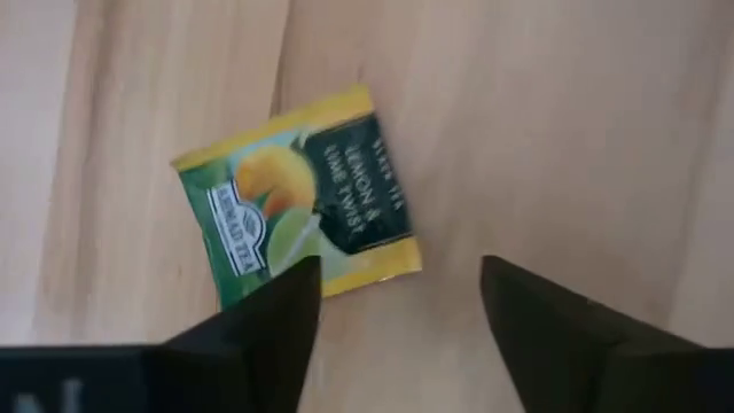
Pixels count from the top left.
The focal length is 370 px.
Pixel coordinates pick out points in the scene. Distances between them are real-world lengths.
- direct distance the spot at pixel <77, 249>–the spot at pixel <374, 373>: 5.1 inches
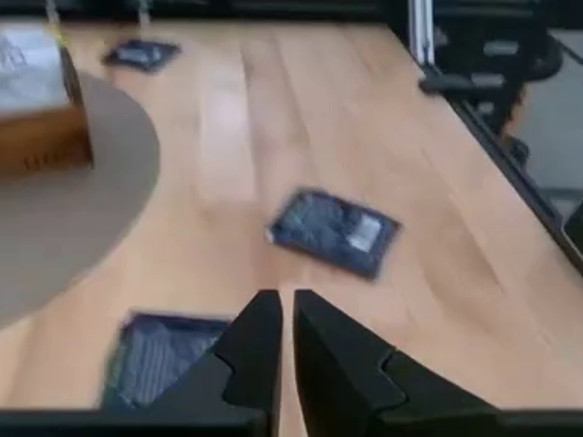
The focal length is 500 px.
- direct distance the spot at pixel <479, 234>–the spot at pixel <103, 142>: 11.4 inches
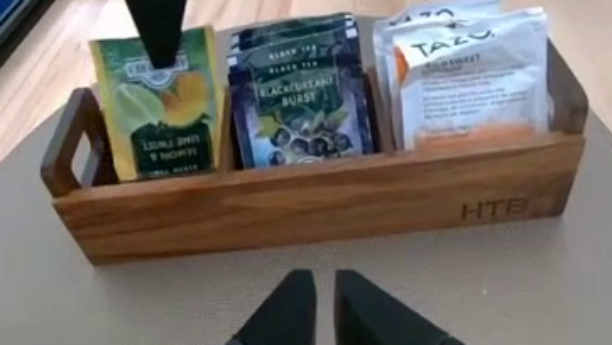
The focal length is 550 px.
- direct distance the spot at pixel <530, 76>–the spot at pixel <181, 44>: 6.3 inches
